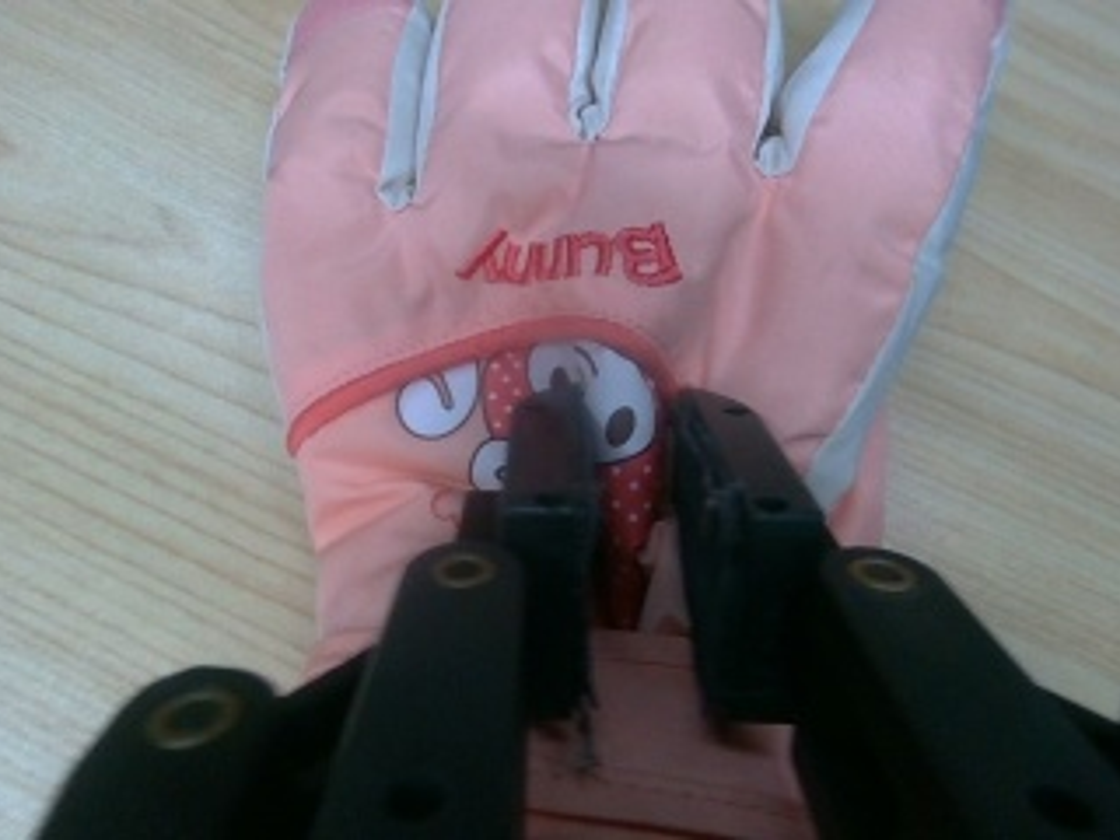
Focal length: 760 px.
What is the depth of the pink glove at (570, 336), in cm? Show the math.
Physical size ≈ 8.7 cm
Edge pixels: (271, 336), (911, 336)
Size in pixels = 911 - 271 = 640 px
Depth = focal length · physical size / size in pixels = 760 · 8.7 / 640 = 10.3 cm
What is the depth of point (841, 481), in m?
0.109
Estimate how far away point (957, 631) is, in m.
0.062
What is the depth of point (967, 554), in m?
0.136
